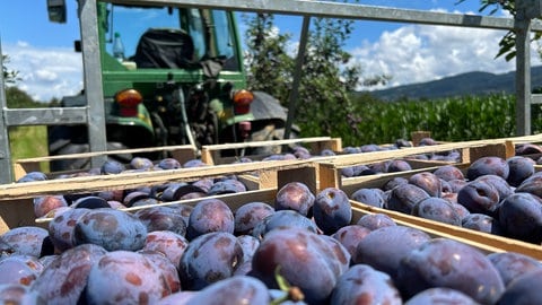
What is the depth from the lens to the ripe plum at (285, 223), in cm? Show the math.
Opposite edges: (252, 231), (316, 226)
True span across the view ≈ 4.4 cm
Span in the image = sqrt((316 - 252)^2 + (231 - 226)^2) = 64 px
Focal length ≈ 380 px
Depth = focal length * true span / span in the image = 380 * 4.4 / 64 = 26.1 cm
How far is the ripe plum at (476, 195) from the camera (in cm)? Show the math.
Opposite edges: (457, 197), (500, 197)
True span across the view ≈ 3.6 cm
Span in the image = 500 - 457 = 43 px
Depth = focal length * true span / span in the image = 380 * 3.6 / 43 = 31.8 cm
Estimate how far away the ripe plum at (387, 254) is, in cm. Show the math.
Opposite edges: (354, 262), (430, 238)
True span across the view ≈ 4.1 cm
Span in the image = sqrt((430 - 354)^2 + (262 - 238)^2) = 80 px
Depth = focal length * true span / span in the image = 380 * 4.1 / 80 = 19.5 cm
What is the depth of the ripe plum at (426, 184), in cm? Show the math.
Opposite edges: (410, 177), (441, 195)
True span across the view ≈ 3.5 cm
Span in the image = sqrt((441 - 410)^2 + (195 - 177)^2) = 36 px
Depth = focal length * true span / span in the image = 380 * 3.5 / 36 = 36.9 cm
